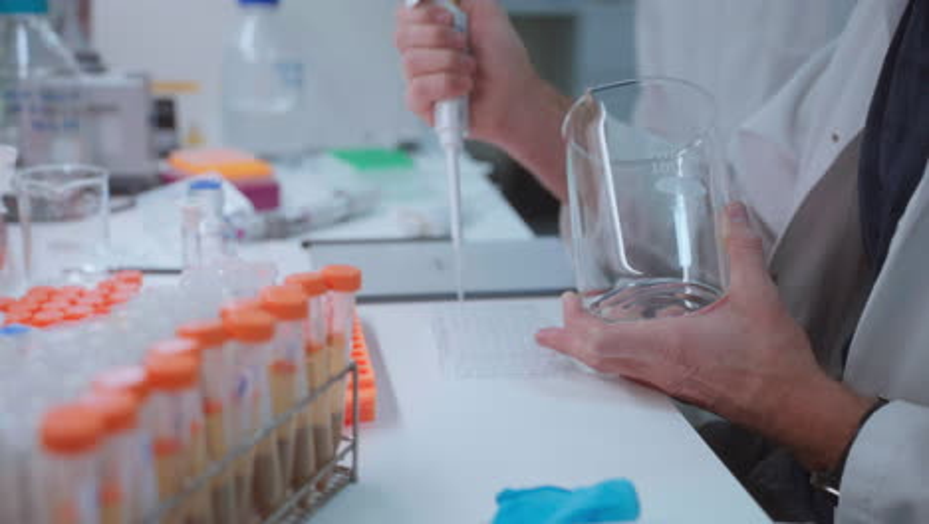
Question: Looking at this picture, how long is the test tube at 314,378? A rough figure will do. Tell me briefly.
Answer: Probably 11 cm.

